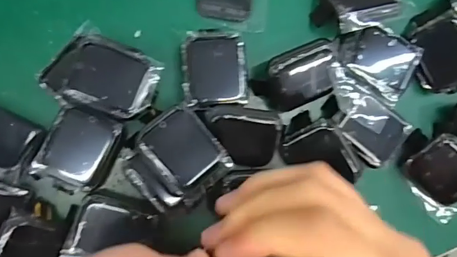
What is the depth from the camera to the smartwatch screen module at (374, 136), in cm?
25.3
